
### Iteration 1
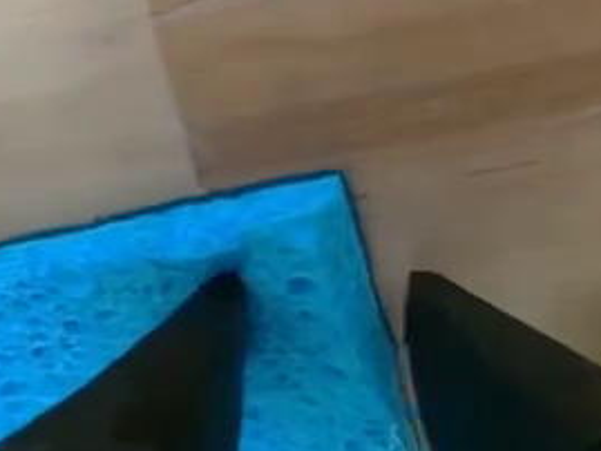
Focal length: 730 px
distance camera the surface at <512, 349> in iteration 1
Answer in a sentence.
The z-distance from the camera to the surface at <512, 349> in iteration 1 is 3.2 in.
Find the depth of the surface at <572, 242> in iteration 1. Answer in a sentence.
From the look of it, the surface at <572, 242> in iteration 1 is 4.1 in from the camera.

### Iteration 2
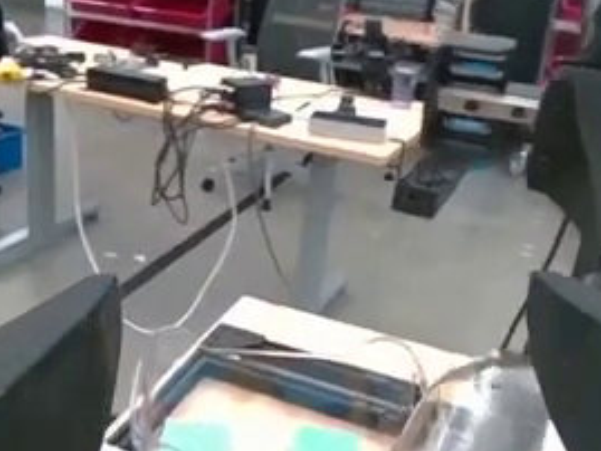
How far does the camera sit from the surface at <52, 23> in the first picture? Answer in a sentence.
The surface at <52, 23> in the first picture appears at a camera distance of 3.8 in.

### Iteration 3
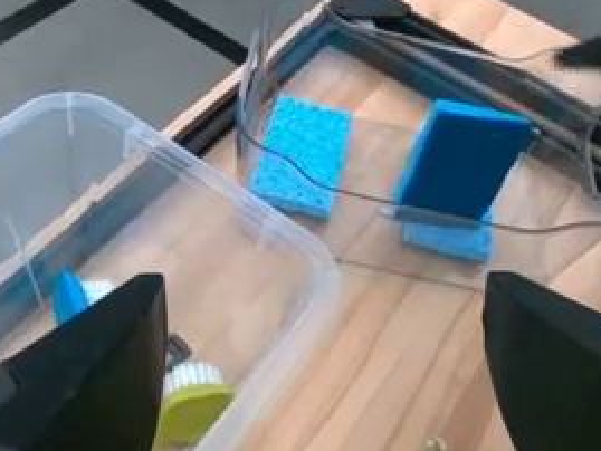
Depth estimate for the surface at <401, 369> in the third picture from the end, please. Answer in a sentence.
Seen from the camera, the surface at <401, 369> in the third picture from the end lies at a depth of 4.3 in.
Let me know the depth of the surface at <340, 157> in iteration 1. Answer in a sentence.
From the look of it, the surface at <340, 157> in iteration 1 is 4.0 in from the camera.
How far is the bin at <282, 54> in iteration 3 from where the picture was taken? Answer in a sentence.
The estimated depth of the bin at <282, 54> in iteration 3 from the camera is 23.8 in.
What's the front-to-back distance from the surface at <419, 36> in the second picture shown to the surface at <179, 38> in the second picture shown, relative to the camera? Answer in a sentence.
The surface at <179, 38> in the second picture shown is farther from the camera than the surface at <419, 36> in the second picture shown by 37.8 in.
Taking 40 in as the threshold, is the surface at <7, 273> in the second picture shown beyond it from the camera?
yes
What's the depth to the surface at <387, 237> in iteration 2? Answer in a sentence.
The camera is separated from the surface at <387, 237> in iteration 2 by 132.1 in.
